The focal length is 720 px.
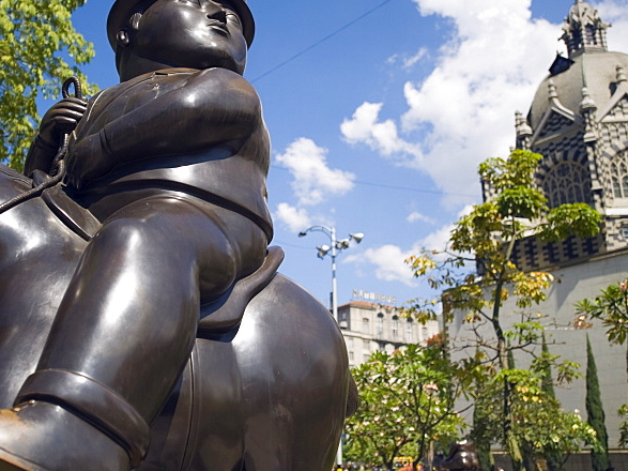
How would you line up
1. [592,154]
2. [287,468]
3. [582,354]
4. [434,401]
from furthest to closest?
[592,154] > [582,354] > [434,401] > [287,468]

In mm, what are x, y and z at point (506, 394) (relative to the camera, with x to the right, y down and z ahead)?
(3996, 3317, 15537)

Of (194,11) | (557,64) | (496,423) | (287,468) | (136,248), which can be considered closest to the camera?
(136,248)

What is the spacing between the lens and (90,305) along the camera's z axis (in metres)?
1.83

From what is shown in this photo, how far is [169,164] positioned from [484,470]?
92.6 ft

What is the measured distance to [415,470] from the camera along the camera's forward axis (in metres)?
14.2

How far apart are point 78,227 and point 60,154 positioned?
1.82 ft

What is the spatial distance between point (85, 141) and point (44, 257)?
0.48 metres

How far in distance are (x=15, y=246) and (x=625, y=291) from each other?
38.9 ft

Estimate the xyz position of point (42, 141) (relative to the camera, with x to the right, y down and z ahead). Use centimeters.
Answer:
(-108, -37, 278)

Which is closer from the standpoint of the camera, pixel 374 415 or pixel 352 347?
pixel 374 415

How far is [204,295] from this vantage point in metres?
2.22

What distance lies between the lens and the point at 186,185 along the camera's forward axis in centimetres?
239

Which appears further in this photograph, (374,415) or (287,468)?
(374,415)

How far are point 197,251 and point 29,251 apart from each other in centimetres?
52

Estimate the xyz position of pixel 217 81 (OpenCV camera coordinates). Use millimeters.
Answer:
(-339, -538, 2501)

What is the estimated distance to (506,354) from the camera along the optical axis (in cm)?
1658

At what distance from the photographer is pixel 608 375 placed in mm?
39054

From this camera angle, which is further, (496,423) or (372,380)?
(496,423)

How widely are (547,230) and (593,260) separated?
28383mm

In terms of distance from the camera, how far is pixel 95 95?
2771mm

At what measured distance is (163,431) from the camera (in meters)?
2.04

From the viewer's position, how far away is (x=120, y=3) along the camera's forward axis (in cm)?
299
